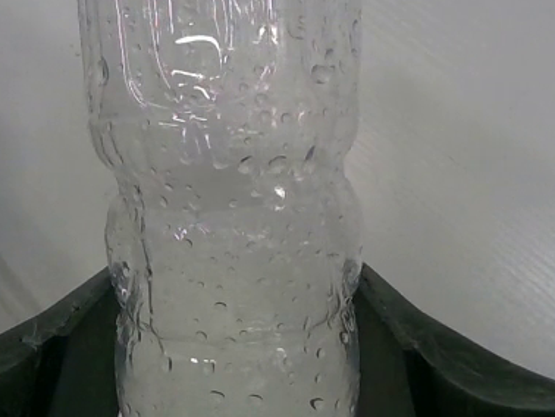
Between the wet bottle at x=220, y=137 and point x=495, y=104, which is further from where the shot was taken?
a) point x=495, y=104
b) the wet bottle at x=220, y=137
a
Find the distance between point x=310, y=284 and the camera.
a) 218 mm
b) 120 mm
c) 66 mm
b
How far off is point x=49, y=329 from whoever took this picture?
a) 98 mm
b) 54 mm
a
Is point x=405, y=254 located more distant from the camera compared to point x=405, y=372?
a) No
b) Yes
b
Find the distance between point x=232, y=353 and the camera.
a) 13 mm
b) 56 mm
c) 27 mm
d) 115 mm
d
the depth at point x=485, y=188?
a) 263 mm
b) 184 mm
a
